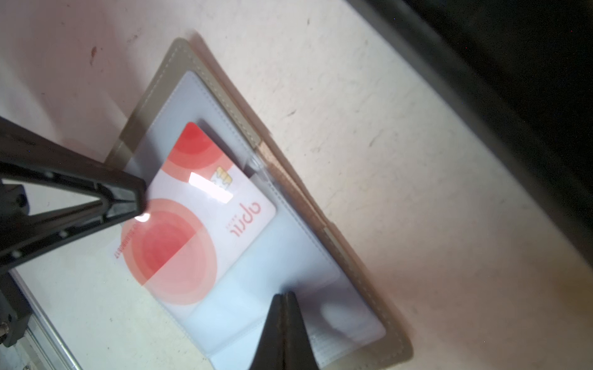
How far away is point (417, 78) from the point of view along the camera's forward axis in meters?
0.071

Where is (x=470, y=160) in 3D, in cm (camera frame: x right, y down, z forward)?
(5.7, -0.8, 7.2)

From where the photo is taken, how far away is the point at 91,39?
0.112 metres

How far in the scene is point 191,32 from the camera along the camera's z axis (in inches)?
3.61

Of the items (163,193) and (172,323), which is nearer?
(163,193)

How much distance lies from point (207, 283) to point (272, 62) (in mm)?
106

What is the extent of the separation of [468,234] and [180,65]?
0.135 m

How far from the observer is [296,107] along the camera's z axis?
84 millimetres

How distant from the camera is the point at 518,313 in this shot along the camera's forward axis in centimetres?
7.6

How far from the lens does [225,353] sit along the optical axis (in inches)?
4.64

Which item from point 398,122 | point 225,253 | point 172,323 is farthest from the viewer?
point 172,323

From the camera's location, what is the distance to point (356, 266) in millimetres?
90

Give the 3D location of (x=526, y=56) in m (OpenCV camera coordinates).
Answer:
(0.066, -0.035, 0.064)

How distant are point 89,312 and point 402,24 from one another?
26.9 centimetres

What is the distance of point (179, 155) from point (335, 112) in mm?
76

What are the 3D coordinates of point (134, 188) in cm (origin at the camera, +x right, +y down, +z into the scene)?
(-8.2, 0.2, 10.3)

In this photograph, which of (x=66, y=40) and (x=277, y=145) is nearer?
(x=277, y=145)

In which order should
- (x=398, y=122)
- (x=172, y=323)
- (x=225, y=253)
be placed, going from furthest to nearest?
(x=172, y=323)
(x=225, y=253)
(x=398, y=122)

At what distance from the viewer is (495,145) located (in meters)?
0.069

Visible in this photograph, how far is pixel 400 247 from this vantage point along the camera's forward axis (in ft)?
0.272

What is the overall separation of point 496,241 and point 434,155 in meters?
0.034

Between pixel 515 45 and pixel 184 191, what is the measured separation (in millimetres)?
133

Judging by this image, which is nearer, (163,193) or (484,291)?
(484,291)
